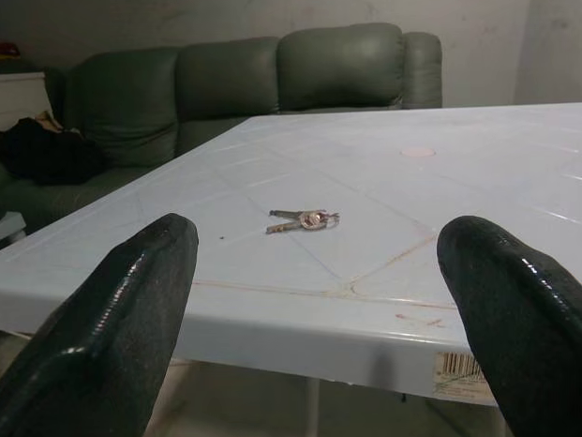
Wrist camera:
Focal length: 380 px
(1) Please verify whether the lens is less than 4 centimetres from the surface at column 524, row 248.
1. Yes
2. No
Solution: 2
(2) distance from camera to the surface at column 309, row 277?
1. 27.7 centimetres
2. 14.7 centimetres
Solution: 1
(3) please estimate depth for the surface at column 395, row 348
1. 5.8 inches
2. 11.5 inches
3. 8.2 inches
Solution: 3
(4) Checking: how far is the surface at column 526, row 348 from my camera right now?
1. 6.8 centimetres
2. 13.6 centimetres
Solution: 1
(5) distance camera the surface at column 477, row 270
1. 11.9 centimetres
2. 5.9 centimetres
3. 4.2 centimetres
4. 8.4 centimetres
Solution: 4
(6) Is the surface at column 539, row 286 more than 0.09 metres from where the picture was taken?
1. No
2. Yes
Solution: 1
